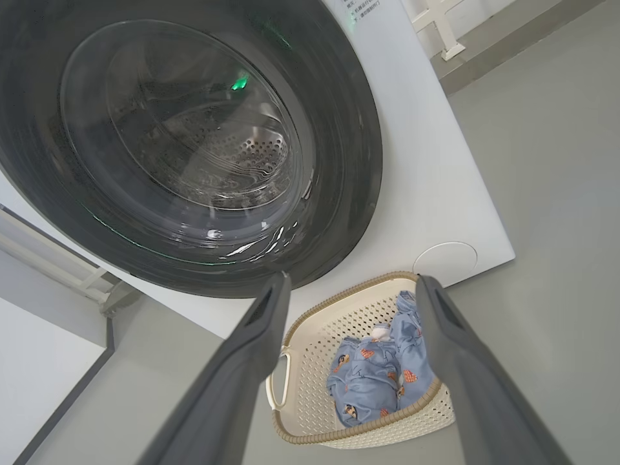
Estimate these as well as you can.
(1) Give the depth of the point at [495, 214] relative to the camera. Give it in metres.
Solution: 0.449
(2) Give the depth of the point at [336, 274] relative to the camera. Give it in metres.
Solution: 0.546
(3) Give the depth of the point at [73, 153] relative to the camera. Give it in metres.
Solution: 0.438
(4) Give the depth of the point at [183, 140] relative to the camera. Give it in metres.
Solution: 0.475
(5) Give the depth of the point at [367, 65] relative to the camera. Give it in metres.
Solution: 0.338
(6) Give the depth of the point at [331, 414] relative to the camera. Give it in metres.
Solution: 0.547
